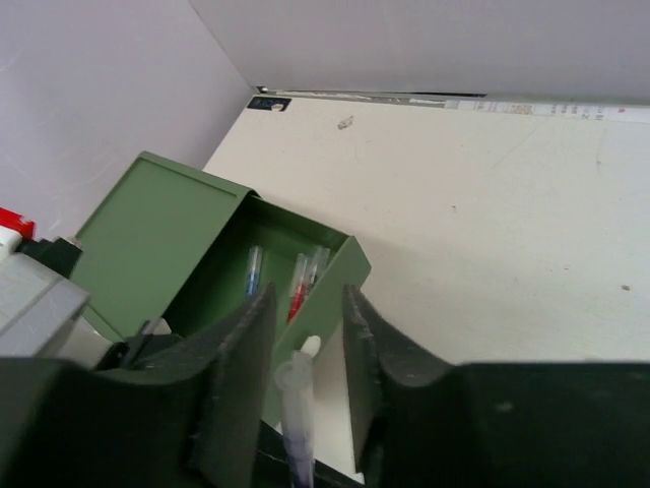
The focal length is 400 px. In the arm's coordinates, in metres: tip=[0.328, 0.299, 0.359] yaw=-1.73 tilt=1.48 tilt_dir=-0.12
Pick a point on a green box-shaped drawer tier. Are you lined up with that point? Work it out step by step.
Green box-shaped drawer tier: pixel (152, 239)
Where the gripper would land, going straight down: (453, 431)
Gap right in the picture ≈ -0.233 m
Gap up in the picture ≈ 0.158 m
Picture right, in the arm's axes = (cos(yaw), sin(yaw)) = (cos(-1.73), sin(-1.73)) = (-0.159, -0.987)
Picture up, in the arm's axes = (-sin(yaw), cos(yaw)) = (0.987, -0.159)
Move = gap right × picture right + gap up × picture up = -0.233 × (-0.159, -0.987) + 0.158 × (0.987, -0.159) = (0.193, 0.205) m
Target = tip + move = (0.328, 0.299) + (0.193, 0.205) = (0.521, 0.504) m
Distance to move = √(0.193² + 0.205²) = 0.282 m
Lined up (within 0.02 m)? 0.282 ≥ 0.02, so no
